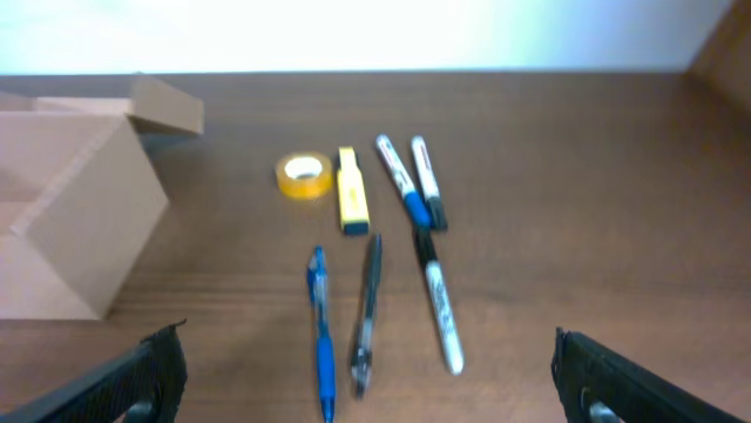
Is the gripper currently to the right of the blue pen near (x=317, y=268), so that it must move left? Return a boolean.
=> True
The yellow tape roll near (x=303, y=168) sideways from the fingers: how far, in inches? Roughly is fine. Count right as positive.
=> -3
In the direction the gripper is pointing, how far off is the blue marker near (x=413, y=201), in inches? Roughly is fine.
=> 10
how far till the fingertips are even with the yellow highlighter near (x=353, y=205)
(Unit: inches) Roughly is fine.
=> 10
In this picture, the yellow highlighter near (x=353, y=205) is left of the gripper or right?
=> left
How far should I advance the hand so its fingertips are level with the yellow tape roll near (x=303, y=168), in inches? Roughly is fine.
=> 12
Does the TCP fall short of the blue pen near (x=317, y=268) after 4 inches along its heading? Return a boolean.
=> True
